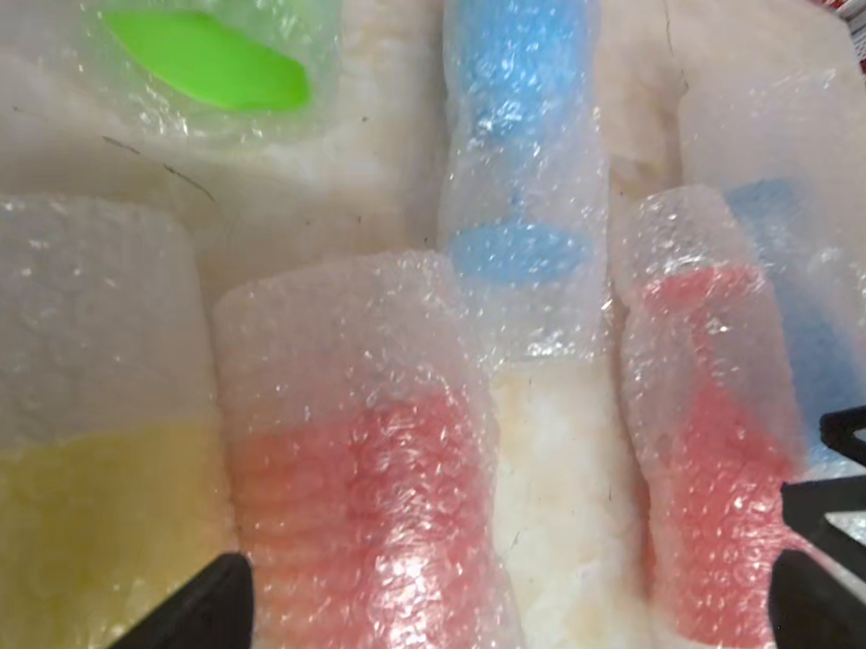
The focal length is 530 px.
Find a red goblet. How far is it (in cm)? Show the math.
Pixel: (725, 514)
Endpoints: (657, 459), (794, 455)
Size in pixels = sqrt((794 - 657)^2 + (459 - 455)^2) = 137 px
Real size: about 6.6 cm
Distance from the camera = focal length * real size / size in pixels = 530 * 6.6 / 137 = 25.5 cm
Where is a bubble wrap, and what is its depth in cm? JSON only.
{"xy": [11, 301], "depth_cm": 12.8}
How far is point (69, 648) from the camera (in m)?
0.12
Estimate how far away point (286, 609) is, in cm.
16.0
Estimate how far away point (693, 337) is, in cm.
29.2
